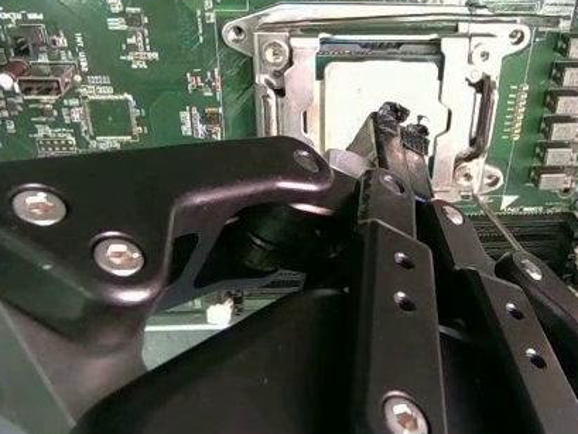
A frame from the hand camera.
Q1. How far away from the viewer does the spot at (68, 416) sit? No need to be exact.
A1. 0.07 m

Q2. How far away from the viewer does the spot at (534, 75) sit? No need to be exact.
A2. 0.19 m

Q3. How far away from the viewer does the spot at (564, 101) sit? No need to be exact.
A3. 0.18 m

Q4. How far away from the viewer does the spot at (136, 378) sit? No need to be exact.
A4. 0.07 m

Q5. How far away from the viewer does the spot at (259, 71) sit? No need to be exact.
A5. 0.18 m

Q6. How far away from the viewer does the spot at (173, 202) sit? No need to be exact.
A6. 0.09 m

